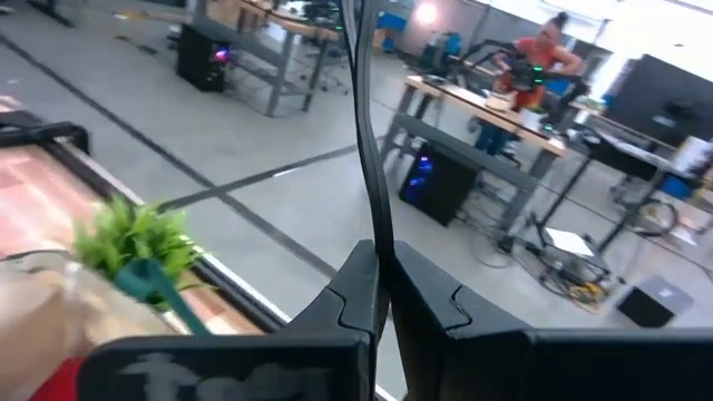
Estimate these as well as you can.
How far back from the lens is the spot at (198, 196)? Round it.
2.0 meters.
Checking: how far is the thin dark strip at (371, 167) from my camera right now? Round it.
0.1 meters.
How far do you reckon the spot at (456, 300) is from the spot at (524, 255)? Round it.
2.9 meters.
